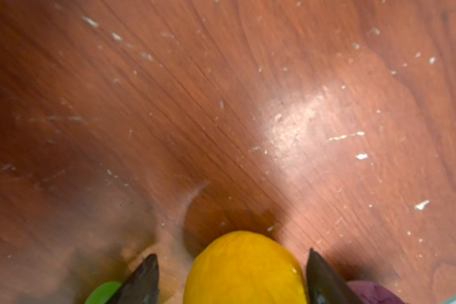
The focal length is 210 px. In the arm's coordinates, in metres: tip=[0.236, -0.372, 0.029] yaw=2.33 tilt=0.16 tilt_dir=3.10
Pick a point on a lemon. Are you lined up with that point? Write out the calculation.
Lemon: at (246, 284)
Where the gripper would land: (232, 261)
Gap right in the image: about 0.003 m
Gap up in the image: about 0.006 m, ignoring height (the point only appears below the landing spot because of the viewpoint)
Image right, in the arm's axes = (cos(yaw), sin(yaw)) = (cos(2.33), sin(2.33)) = (-0.688, 0.725)
Image up, in the arm's axes = (-sin(yaw), cos(yaw)) = (-0.725, -0.688)
Move = gap right * image right + gap up * image up = 0.003 * (-0.688, 0.725) + 0.006 * (-0.725, -0.688) = (-0.006, -0.002) m
Target = tip + move = (0.236, -0.372) + (-0.006, -0.002) = (0.230, -0.374) m
Distance to move = sqrt((-0.006)^2 + (-0.002)^2) = 0.006 m
Lined up (within 0.02 m)? 0.006 < 0.02, so yes
